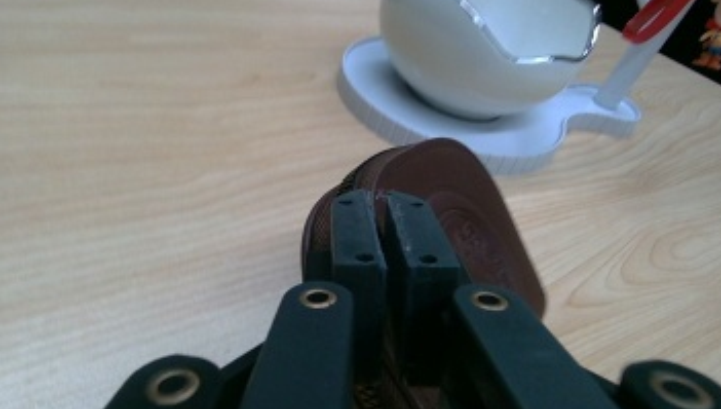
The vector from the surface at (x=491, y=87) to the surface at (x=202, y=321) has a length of 202 millimetres.
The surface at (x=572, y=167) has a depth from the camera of 317 millimetres.
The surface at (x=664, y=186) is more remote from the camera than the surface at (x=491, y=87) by 67 millimetres.
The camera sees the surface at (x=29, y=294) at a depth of 153 millimetres.
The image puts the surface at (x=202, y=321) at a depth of 163 millimetres.
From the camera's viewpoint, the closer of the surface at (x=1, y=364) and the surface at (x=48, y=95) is the surface at (x=1, y=364).
